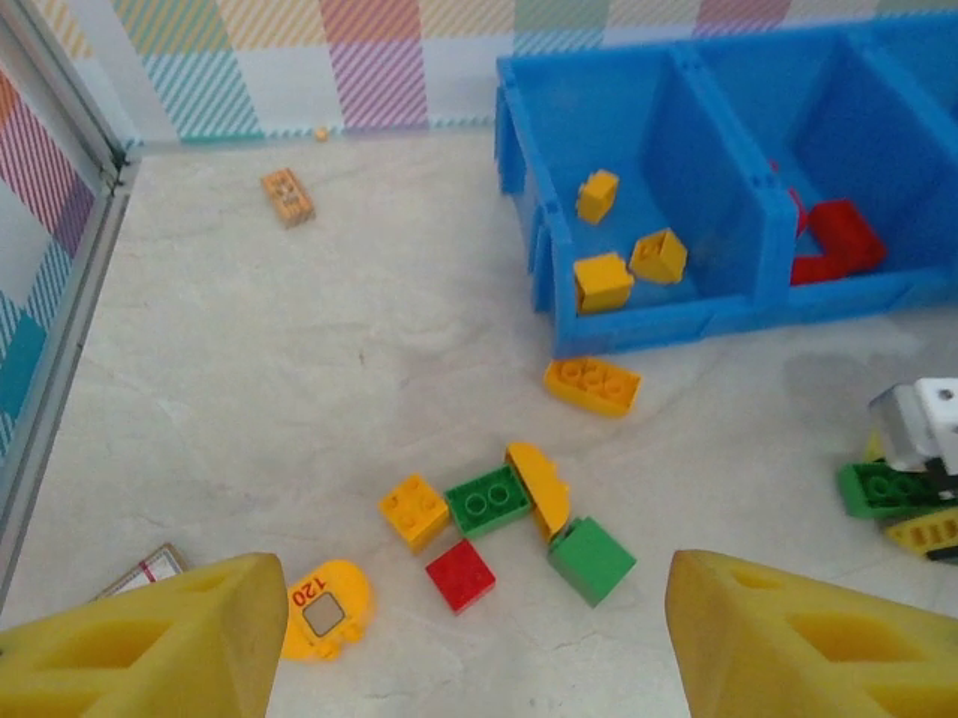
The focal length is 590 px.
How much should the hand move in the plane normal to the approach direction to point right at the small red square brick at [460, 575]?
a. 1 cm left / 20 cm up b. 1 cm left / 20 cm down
b
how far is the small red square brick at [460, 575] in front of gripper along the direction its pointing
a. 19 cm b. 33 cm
a
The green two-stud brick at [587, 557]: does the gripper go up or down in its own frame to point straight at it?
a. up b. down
b
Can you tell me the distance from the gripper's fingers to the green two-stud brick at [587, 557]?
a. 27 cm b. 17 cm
a
